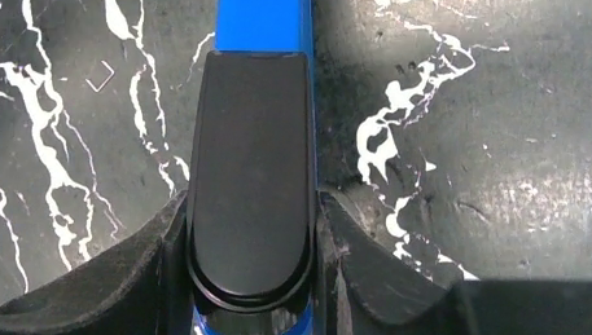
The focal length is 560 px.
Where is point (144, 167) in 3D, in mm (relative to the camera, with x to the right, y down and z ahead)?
(-68, 0, 252)

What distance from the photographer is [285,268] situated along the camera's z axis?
12.5cm

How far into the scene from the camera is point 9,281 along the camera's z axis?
28.3 cm

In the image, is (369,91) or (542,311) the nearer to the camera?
(542,311)

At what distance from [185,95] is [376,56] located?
0.082m

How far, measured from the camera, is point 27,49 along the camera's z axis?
0.252m

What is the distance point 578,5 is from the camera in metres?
0.199

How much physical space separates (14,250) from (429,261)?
0.655ft

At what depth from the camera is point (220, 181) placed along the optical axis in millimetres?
134

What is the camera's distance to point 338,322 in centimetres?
9.4

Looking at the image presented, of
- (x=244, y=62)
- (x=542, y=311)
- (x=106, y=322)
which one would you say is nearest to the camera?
(x=542, y=311)

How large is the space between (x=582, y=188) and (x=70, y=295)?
0.194 m

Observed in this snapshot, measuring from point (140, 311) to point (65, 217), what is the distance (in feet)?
0.653

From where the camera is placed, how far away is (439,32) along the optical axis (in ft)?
0.694

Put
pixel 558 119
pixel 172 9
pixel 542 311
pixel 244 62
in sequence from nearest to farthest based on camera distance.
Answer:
pixel 542 311, pixel 244 62, pixel 558 119, pixel 172 9

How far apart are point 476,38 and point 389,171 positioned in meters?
0.061

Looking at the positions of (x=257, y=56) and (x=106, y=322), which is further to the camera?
(x=257, y=56)

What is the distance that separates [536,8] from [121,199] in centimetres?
19.2

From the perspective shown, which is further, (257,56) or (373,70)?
(373,70)

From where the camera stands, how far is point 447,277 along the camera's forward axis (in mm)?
233

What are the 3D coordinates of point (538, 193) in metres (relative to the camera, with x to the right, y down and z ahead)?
(0.093, 0.010, 0.217)

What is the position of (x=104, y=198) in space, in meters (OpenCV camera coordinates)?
(-0.089, 0.014, 0.260)

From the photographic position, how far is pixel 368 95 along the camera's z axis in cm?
22.3
